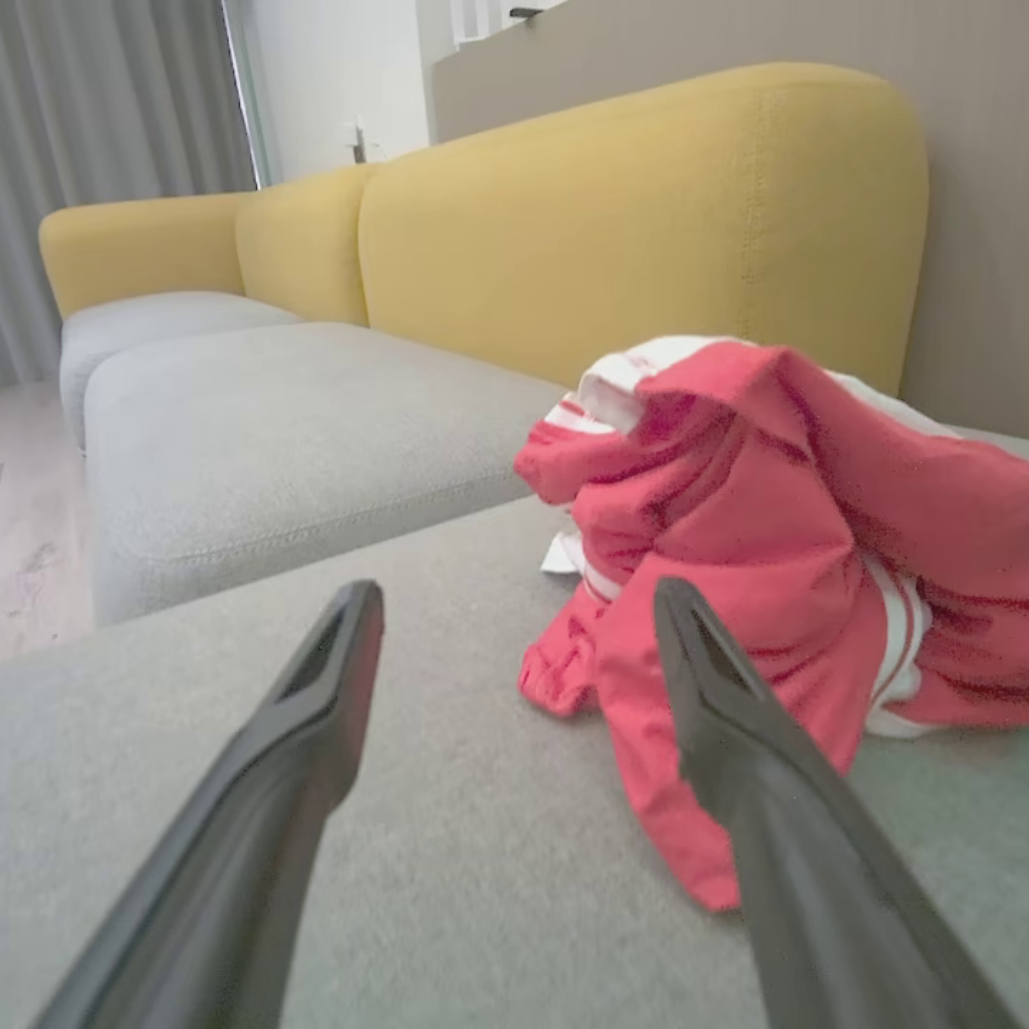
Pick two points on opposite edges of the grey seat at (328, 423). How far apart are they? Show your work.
True span ≈ 50.7 cm
Edge pixels: (90, 496), (503, 370)
Apparent span = sqrt((503 - 90)^2 + (496 - 370)^2) = 432 px
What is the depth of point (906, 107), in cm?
72.5
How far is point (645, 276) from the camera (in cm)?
78.5
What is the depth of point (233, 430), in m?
0.719
